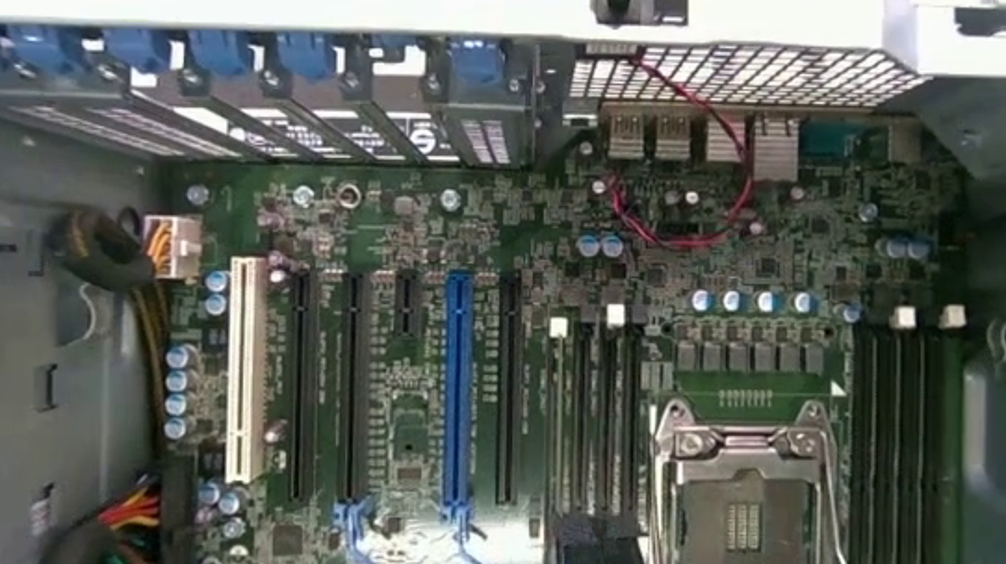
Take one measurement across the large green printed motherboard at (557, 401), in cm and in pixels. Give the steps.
Physical span ≈ 31.0 cm
Edges: (191, 422), (956, 380)
Span in pixels = sqrt((956 - 191)^2 + (422 - 380)^2) = 766 px
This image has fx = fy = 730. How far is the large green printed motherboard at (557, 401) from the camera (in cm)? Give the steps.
Depth = focal length * physical span / span in pixels = 730 * 31.0 / 766 = 29.5 cm
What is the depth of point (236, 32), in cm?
17.0
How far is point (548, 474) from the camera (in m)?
0.29
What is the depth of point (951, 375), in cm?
29.8
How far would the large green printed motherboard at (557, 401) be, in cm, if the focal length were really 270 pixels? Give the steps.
Depth = focal length * physical span / span in pixels = 270 * 31.0 / 766 = 10.9 cm
